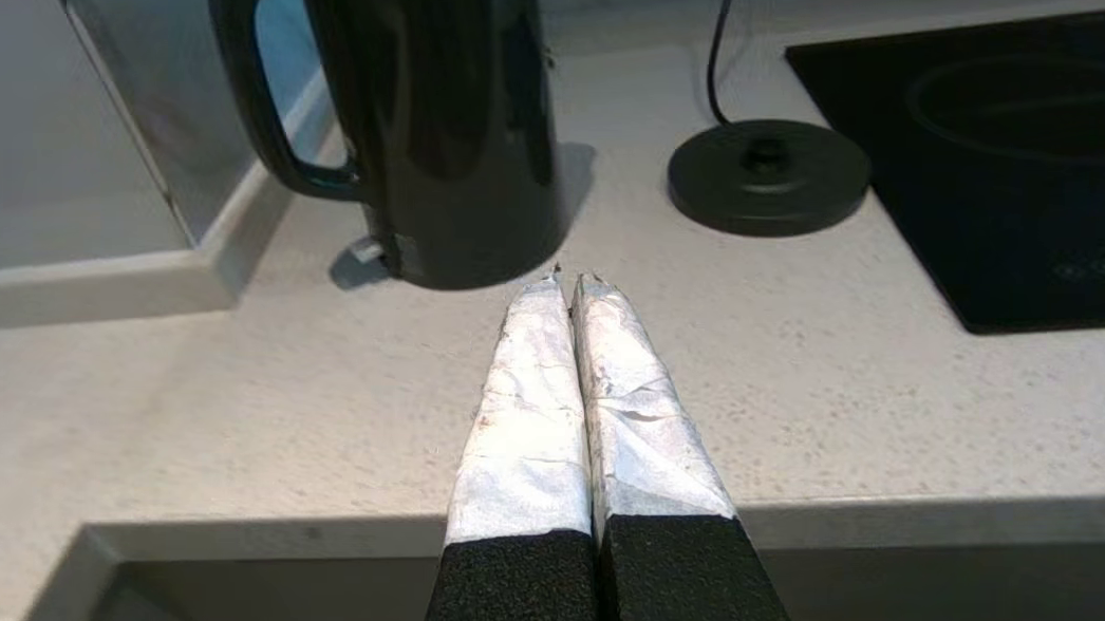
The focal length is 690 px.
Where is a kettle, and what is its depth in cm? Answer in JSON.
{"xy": [424, 11], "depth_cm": 33.3}
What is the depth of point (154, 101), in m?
0.44
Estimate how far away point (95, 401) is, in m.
0.44
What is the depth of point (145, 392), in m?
0.44
